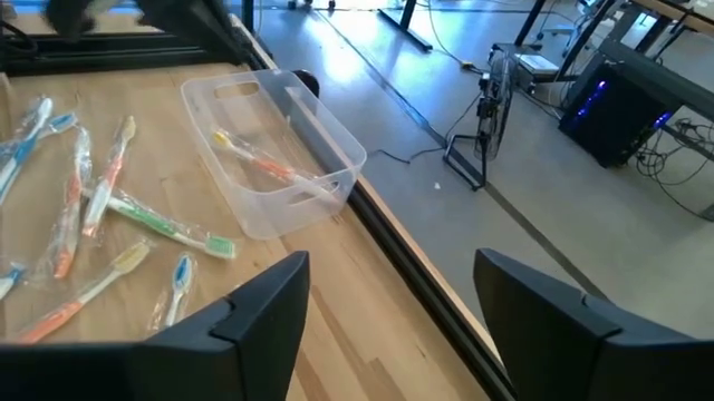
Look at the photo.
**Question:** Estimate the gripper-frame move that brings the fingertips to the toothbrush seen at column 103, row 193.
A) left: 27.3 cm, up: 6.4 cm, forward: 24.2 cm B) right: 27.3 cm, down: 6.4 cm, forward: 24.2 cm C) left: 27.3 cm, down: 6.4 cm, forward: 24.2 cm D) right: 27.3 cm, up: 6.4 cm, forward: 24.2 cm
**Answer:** C)

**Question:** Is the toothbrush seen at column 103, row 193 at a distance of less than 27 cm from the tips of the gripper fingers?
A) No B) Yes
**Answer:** A)

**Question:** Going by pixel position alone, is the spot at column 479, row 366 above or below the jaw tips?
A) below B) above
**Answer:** A)

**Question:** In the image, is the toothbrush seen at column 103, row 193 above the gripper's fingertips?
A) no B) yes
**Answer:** B)

